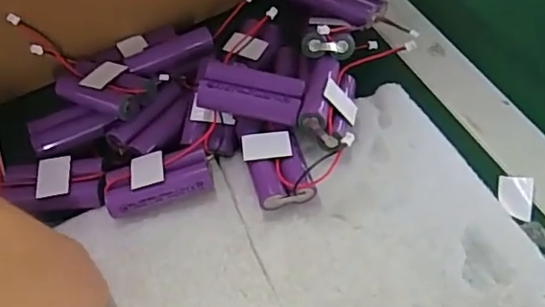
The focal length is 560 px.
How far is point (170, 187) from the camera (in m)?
0.348
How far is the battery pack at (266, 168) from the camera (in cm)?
36.0
